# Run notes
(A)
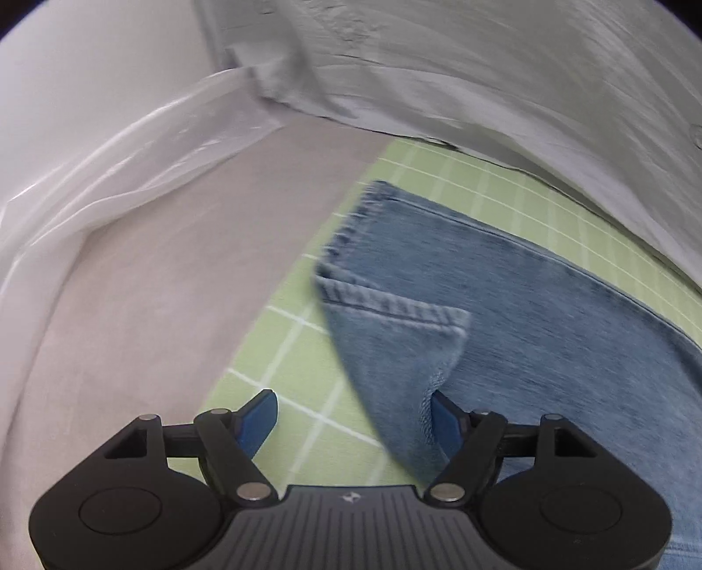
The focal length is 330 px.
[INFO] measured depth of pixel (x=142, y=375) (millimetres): 178
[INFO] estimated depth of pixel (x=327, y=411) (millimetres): 176
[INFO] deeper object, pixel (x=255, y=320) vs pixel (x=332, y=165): pixel (x=332, y=165)
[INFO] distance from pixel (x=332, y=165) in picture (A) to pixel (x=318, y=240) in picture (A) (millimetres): 100
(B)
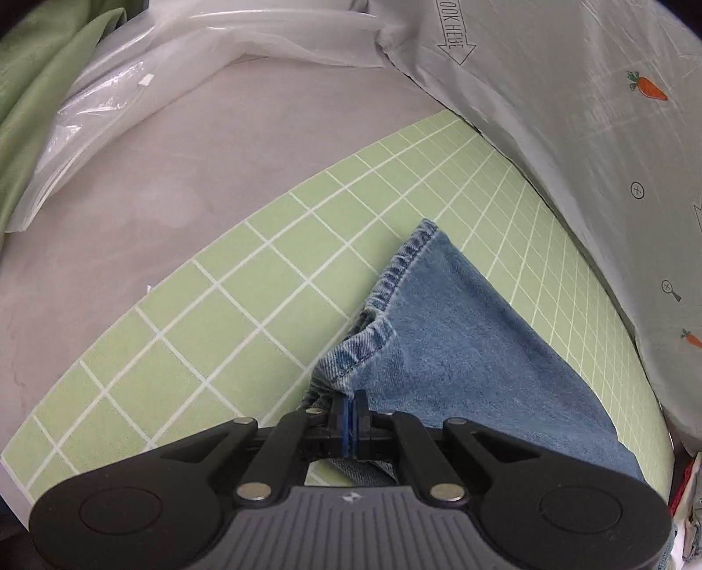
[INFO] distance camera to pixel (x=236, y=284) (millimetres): 197
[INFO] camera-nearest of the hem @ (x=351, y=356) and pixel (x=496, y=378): hem @ (x=351, y=356)
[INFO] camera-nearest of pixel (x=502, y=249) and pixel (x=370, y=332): pixel (x=370, y=332)
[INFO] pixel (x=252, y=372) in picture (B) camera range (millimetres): 182
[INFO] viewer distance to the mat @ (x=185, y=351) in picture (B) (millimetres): 168
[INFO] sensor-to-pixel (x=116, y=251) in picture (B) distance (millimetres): 166
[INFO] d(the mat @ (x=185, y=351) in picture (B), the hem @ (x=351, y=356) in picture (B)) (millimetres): 94
